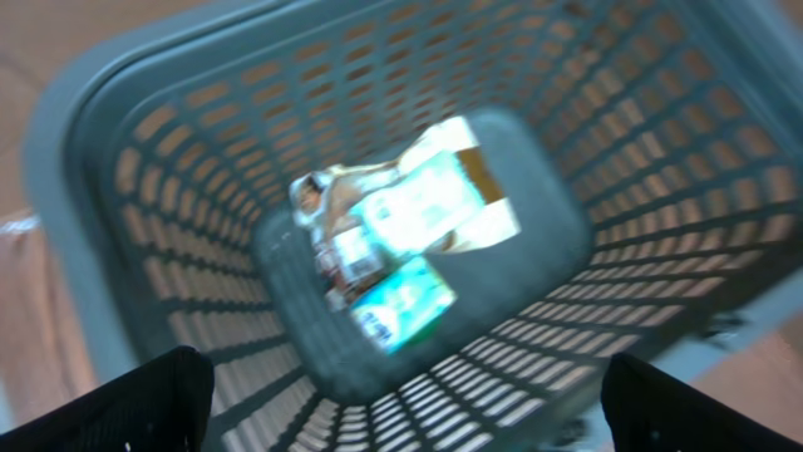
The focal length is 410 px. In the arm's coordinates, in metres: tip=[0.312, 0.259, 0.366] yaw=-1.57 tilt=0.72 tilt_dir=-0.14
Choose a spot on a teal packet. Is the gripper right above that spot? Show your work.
Teal packet: at (399, 308)
Going straight down, the gripper lands at: (360, 340)
Gap right in the image ≈ 0.027 m
Gap up in the image ≈ 0.027 m
Image right, in the arm's axes = (cos(yaw), sin(yaw)) = (cos(-1.57), sin(-1.57)) = (0.001, -1.000)
Image up, in the arm's axes = (-sin(yaw), cos(yaw)) = (1.000, 0.001)
Move = gap right × image right + gap up × image up = 0.027 × (0.001, -1.000) + 0.027 × (1.000, 0.001) = (0.027, -0.027) m
New position = tip + move = (0.312, 0.259) + (0.027, -0.027) = (0.339, 0.232) m
Distance to move = √(0.027² + (-0.027)²) = 0.038 m
Lined up (within 0.02 m)? 0.038 ≥ 0.02, so no
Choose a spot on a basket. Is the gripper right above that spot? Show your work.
Basket: at (625, 98)
Going straight down, the gripper lands at: (360, 340)
Gap right in the image ≈ 0.224 m
Gap up in the image ≈ 0.213 m
Image right, in the arm's axes = (cos(yaw), sin(yaw)) = (cos(-1.57), sin(-1.57)) = (0.001, -1.000)
Image up, in the arm's axes = (-sin(yaw), cos(yaw)) = (1.000, 0.001)
Move = gap right × image right + gap up × image up = 0.224 × (0.001, -1.000) + 0.213 × (1.000, 0.001) = (0.213, -0.224) m
New position = tip + move = (0.312, 0.259) + (0.213, -0.224) = (0.525, 0.035) m
Distance to move = √(0.213² + (-0.224)²) = 0.309 m
Lined up (within 0.02 m)? 0.309 ≥ 0.02, so no
